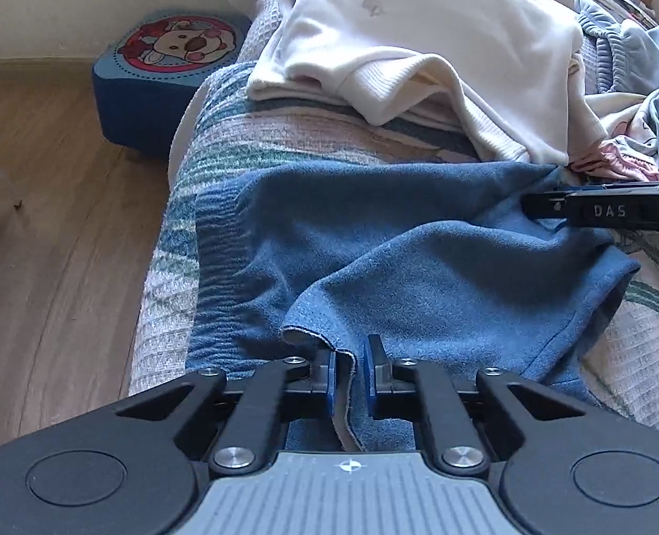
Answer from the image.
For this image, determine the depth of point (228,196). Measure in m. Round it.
0.18
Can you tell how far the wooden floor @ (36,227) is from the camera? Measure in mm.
575
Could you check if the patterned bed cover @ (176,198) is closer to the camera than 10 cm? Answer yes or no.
No.
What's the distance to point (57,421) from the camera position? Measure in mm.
446
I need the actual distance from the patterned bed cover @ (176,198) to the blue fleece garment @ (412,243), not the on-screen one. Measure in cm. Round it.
15
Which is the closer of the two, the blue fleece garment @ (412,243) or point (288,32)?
blue fleece garment @ (412,243)
